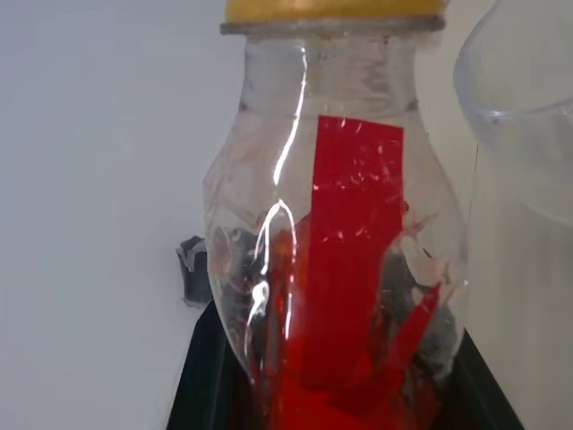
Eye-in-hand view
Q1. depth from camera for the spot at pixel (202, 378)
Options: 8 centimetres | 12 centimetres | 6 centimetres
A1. 6 centimetres

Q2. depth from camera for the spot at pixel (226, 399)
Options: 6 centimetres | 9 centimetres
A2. 6 centimetres

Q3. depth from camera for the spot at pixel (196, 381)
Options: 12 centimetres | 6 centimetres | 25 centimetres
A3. 6 centimetres

